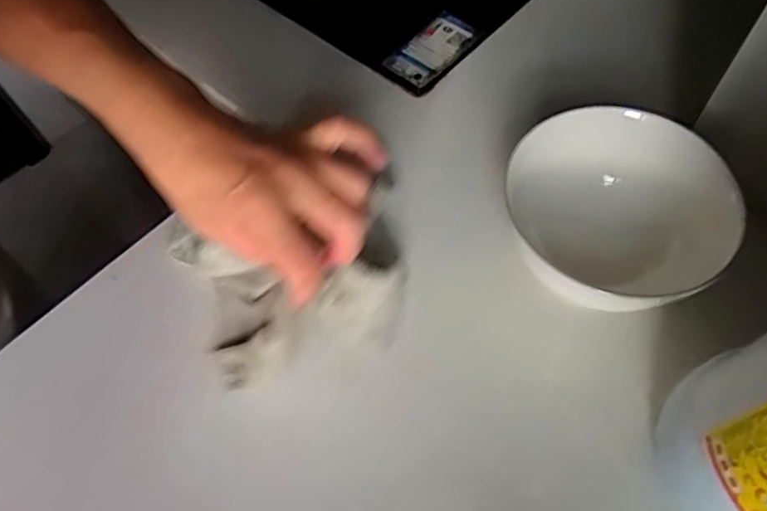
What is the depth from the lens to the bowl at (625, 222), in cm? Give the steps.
Edges: (506, 207), (745, 207)
Physical size parallel to the image plane ≈ 14.3 cm
Apparent size = 745 - 506 = 239 px
Focal length ≈ 590 px
Distance from the camera = focal length · physical size / apparent size = 590 · 14.3 / 239 = 35.3 cm
